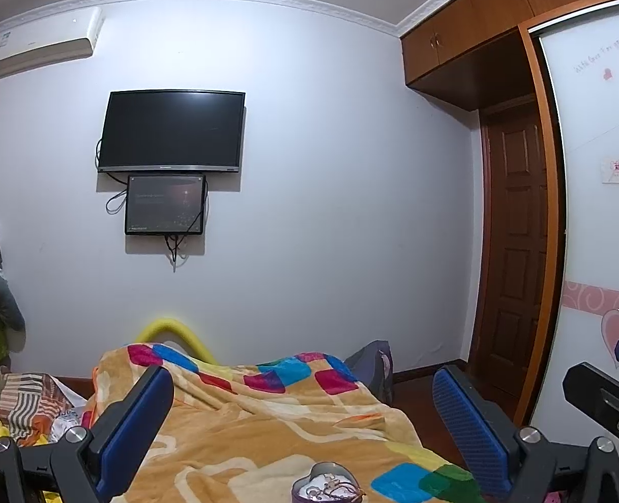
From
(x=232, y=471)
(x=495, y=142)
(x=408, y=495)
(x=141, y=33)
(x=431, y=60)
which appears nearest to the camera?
(x=408, y=495)

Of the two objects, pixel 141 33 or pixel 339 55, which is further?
pixel 339 55

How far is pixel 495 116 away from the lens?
6.154 feet

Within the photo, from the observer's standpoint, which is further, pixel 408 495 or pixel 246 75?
pixel 246 75

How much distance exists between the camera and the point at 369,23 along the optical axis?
1.754 metres

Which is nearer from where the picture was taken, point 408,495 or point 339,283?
point 408,495

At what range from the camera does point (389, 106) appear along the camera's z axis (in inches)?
72.48

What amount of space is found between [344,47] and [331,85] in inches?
13.72

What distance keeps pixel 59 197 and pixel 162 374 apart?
1.716 metres

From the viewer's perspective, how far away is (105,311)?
1.349m

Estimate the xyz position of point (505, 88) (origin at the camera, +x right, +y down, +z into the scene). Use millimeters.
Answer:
(1279, -1107, 1556)

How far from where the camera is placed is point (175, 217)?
1392mm

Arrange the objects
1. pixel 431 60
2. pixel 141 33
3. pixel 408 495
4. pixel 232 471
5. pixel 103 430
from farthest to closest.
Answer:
pixel 431 60
pixel 141 33
pixel 232 471
pixel 408 495
pixel 103 430

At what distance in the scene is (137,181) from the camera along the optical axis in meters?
1.316

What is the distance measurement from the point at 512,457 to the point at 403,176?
6.519ft

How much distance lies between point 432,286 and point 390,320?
15.60 inches

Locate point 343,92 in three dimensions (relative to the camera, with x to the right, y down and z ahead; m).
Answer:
(0.206, -0.976, 1.730)

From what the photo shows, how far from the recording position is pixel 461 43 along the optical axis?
4.349 feet

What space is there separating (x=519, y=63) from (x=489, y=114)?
0.729 meters

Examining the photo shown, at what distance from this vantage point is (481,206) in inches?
81.28

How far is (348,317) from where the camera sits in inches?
71.26

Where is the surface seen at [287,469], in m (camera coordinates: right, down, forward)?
(-0.035, 0.361, 0.429)

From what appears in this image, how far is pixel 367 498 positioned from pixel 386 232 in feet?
5.359
